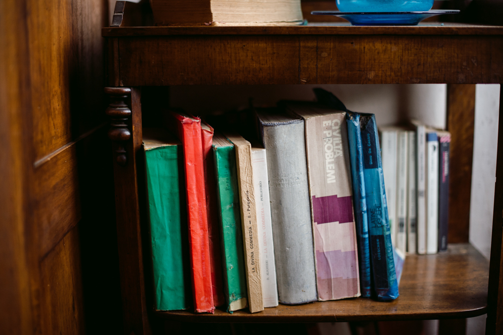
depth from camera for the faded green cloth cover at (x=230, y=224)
~59.9 cm
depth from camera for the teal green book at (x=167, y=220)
~59.3 cm
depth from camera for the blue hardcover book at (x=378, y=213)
~62.1 cm
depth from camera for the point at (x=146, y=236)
~60.9 cm
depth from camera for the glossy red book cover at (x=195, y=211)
~59.0 cm
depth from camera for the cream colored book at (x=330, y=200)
~62.1 cm
